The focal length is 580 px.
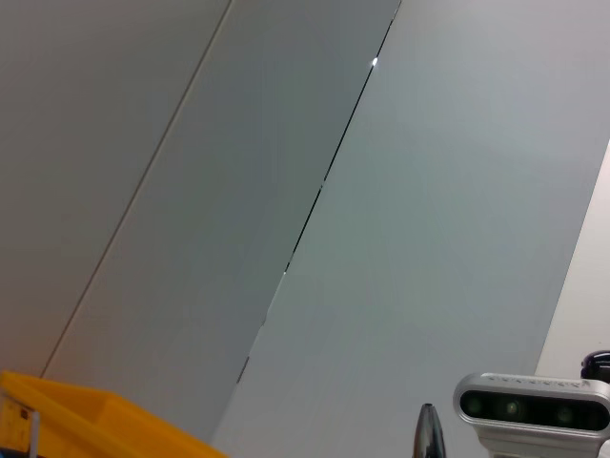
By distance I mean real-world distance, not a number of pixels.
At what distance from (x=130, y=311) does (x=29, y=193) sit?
0.198 meters

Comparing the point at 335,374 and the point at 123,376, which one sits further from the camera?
the point at 335,374

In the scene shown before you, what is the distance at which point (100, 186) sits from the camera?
0.551 m

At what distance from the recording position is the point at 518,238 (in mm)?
856

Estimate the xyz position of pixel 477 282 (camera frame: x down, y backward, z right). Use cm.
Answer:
(7.5, -85.3, 26.2)

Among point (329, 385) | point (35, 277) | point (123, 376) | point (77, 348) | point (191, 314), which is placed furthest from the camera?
point (329, 385)

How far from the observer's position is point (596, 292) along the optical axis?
2.312 meters

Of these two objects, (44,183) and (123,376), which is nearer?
(44,183)

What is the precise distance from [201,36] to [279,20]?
6.02 inches

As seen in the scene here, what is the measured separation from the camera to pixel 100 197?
555mm

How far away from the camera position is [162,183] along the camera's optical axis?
2.055 feet

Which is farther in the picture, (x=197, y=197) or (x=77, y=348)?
(x=197, y=197)

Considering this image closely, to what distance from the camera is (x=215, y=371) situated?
0.840 metres

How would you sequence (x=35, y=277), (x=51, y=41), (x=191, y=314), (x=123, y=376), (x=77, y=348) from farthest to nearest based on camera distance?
(x=191, y=314)
(x=123, y=376)
(x=77, y=348)
(x=35, y=277)
(x=51, y=41)

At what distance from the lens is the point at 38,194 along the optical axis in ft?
1.623

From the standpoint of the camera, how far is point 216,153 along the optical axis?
2.281 feet

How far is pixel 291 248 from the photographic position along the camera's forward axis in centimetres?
94.5

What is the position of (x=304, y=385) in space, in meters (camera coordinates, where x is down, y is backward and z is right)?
(0.232, -0.877, 0.009)

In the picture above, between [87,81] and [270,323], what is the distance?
0.520 meters

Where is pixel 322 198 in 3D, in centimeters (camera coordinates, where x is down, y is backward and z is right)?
(-5.4, -97.1, 4.0)

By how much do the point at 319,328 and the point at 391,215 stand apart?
0.698 ft

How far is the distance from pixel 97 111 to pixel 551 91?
0.703 meters

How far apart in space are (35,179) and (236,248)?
0.341 metres
